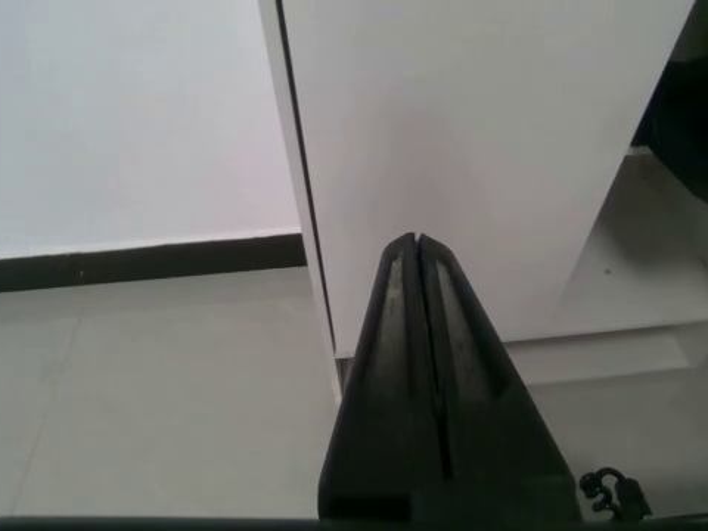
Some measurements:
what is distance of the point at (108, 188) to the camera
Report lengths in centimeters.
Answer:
55.8 centimeters.
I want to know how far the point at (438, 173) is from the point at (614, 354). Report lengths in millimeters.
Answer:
406 millimeters.
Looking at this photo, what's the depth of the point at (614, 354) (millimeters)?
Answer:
560 millimeters.
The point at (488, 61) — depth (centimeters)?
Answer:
24.7 centimeters.
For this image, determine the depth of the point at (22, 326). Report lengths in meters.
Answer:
0.629 meters.
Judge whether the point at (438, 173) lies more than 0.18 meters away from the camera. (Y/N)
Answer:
Y.
